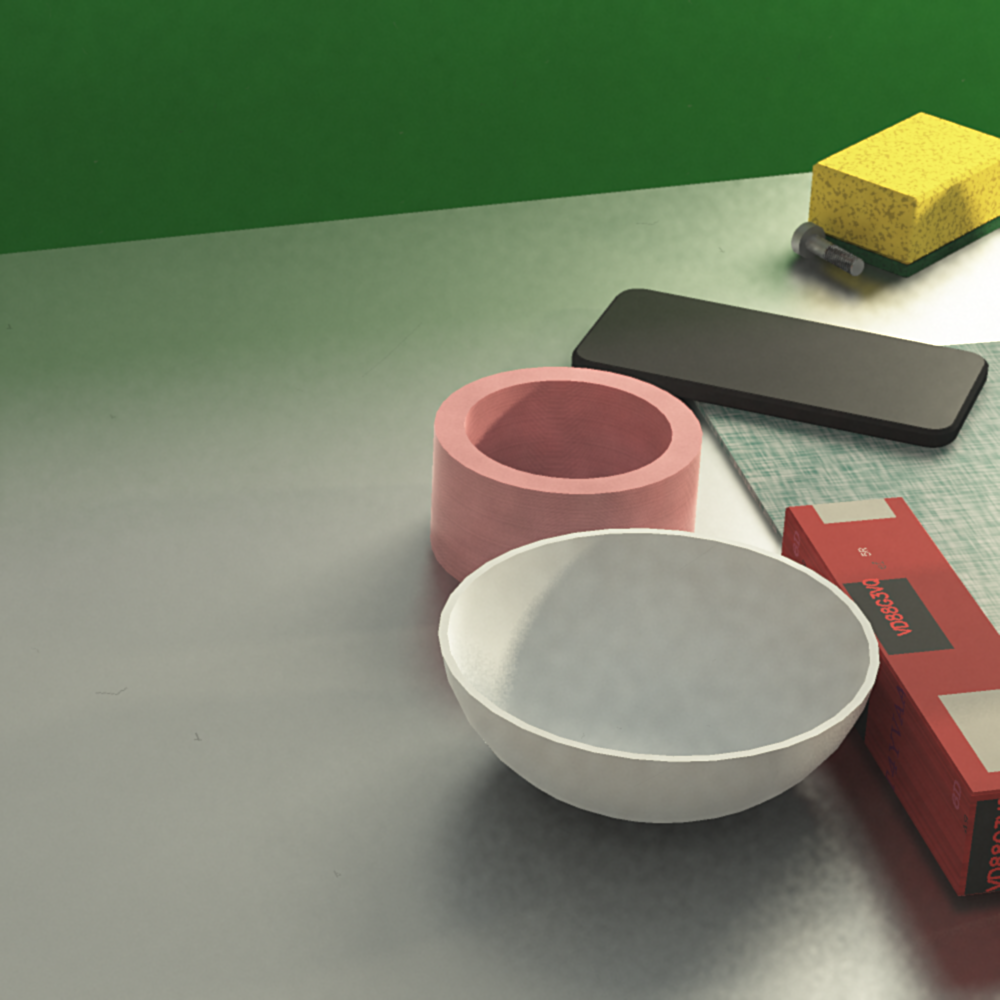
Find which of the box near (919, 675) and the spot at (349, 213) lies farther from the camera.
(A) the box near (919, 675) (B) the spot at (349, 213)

(B)

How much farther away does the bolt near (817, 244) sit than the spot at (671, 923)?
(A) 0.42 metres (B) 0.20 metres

(A)

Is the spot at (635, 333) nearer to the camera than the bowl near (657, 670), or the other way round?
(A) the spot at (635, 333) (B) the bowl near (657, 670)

(B)

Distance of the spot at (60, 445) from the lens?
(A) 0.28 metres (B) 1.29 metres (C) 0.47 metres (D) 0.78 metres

(B)

